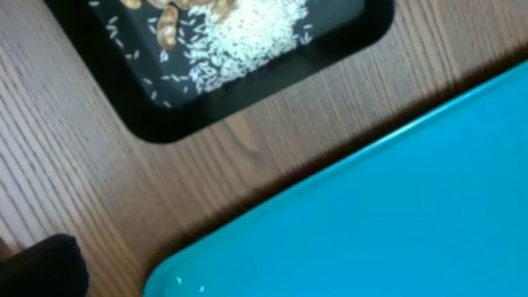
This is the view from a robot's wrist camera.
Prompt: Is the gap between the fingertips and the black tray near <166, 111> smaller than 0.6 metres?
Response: Yes.

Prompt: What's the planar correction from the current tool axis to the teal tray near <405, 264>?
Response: 0.059 metres right, 0.254 metres down.

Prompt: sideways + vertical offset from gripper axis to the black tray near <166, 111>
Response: 0.116 metres left, 0.105 metres down.

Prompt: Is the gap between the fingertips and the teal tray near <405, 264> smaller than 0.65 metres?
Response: Yes.

